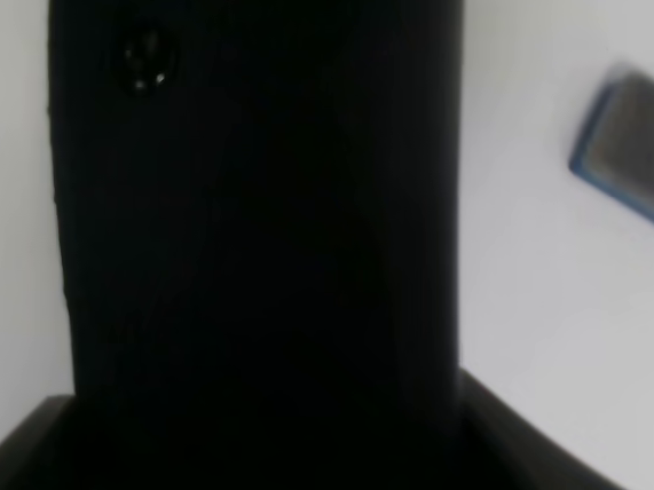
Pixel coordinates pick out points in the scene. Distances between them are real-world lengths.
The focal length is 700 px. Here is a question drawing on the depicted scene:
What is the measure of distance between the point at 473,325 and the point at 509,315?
0.056ft

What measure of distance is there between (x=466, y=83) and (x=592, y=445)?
17.2 centimetres

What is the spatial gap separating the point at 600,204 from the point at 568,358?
0.071 m

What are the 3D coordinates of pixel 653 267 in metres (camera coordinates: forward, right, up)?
(0.325, 0.149, -0.010)

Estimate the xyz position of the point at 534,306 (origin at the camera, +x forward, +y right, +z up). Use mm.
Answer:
(316, 93, -28)

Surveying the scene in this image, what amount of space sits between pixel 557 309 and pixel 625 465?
78 millimetres

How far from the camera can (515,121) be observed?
1.040ft

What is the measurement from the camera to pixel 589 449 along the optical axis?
318 millimetres

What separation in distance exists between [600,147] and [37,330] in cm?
24.9

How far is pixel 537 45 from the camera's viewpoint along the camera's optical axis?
0.319m

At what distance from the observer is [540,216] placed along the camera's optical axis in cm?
31.8

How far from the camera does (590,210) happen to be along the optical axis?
321 mm

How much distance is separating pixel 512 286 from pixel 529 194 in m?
0.042

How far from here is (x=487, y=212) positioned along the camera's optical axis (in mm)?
314

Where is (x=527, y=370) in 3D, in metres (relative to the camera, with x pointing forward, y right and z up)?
(0.315, 0.090, -0.056)

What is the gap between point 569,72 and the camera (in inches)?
12.64

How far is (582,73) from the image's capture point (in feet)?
1.055

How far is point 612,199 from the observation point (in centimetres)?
32.2
